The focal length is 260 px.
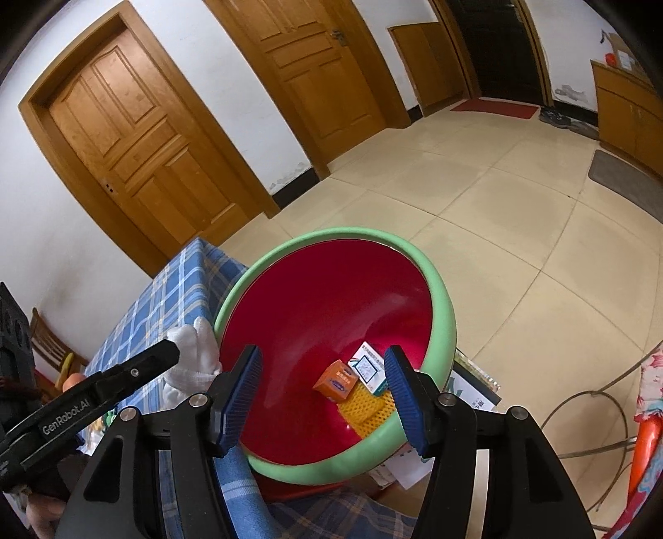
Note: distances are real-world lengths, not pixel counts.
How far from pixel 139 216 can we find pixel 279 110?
3.898ft

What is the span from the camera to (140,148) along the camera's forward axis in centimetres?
117.3

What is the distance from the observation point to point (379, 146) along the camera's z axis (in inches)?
66.66

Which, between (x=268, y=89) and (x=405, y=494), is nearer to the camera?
(x=405, y=494)

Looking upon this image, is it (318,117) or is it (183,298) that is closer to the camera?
(183,298)

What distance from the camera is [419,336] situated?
0.349 meters

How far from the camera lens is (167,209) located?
148.4 centimetres

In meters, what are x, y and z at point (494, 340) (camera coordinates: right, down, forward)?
(0.459, 0.155, 0.579)

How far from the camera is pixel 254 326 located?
30.3 centimetres

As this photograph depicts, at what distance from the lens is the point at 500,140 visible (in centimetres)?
112.5

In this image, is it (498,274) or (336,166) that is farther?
(336,166)

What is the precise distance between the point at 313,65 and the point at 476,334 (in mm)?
1972

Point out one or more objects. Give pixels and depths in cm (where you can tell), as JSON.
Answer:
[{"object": "white-and-teal carton", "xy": [369, 367], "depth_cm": 37.6}, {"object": "glove", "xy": [195, 361]}, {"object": "orange box", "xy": [337, 380], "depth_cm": 36.4}]

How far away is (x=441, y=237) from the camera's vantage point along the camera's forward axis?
90.2 centimetres

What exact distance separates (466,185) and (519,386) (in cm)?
92.6

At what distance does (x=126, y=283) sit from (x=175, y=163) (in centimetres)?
87.4

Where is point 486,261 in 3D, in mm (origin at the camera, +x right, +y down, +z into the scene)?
(541, -74, 739)

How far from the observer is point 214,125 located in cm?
118.7
